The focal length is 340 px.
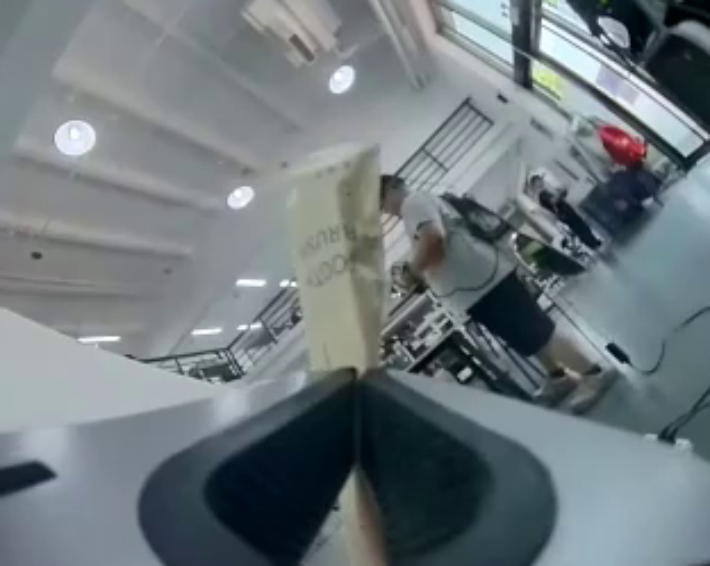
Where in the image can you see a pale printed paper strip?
(335,253)

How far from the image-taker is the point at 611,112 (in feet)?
10.827

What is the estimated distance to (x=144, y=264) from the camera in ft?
25.914

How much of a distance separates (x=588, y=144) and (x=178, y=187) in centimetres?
759.2

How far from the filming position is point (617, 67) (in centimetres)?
259.1

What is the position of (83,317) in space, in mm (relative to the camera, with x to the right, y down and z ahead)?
(-6999, 1191, 7784)

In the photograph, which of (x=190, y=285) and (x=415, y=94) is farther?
(x=190, y=285)

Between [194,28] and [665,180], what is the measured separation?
6.960 meters

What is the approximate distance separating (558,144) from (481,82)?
5.666ft

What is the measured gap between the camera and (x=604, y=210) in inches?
184.54

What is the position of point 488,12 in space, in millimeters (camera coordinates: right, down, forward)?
(1860, -3637, 3553)

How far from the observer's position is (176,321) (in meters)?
9.268

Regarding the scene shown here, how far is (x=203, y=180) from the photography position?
7080 mm

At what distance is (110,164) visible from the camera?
540.1cm

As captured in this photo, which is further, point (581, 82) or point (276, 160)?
point (276, 160)

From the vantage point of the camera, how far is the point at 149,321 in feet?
31.595

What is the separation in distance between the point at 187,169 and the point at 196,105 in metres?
1.596

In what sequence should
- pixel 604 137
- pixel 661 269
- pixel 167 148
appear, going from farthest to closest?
pixel 167 148 > pixel 604 137 > pixel 661 269
